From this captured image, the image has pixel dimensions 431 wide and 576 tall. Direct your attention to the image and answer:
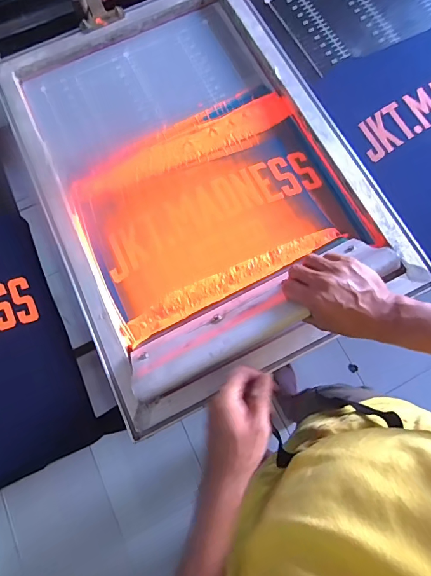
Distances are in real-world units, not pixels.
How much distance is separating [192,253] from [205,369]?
197 millimetres

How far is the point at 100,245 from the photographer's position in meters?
0.587

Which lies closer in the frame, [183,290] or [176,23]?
[183,290]

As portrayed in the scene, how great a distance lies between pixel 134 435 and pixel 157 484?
0.931m

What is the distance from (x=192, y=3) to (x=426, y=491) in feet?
2.560

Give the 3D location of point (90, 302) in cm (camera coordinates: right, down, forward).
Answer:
(-17.6, 1.8, 54.5)

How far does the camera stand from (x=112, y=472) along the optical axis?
126.3cm

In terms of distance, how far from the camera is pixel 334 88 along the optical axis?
2.114 ft

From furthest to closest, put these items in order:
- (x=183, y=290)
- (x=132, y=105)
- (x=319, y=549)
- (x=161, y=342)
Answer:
(x=132, y=105)
(x=183, y=290)
(x=161, y=342)
(x=319, y=549)

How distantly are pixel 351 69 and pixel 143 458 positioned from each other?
4.088 feet

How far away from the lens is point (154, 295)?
22.43 inches

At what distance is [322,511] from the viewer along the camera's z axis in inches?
13.28

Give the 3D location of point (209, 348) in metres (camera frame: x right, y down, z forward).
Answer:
(-0.008, 0.067, 0.452)

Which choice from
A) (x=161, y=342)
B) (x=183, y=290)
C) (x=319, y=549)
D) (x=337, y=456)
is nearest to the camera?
(x=319, y=549)

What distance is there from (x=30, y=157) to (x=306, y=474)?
580 millimetres

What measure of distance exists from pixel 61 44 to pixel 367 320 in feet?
2.173

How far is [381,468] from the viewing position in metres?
0.345

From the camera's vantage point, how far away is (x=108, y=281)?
58.1 cm

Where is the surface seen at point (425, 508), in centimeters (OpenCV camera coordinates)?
(14.5, 15.0, 28.5)

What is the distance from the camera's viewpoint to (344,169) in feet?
1.905

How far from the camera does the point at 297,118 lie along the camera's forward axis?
0.617 meters

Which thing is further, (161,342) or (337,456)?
(161,342)
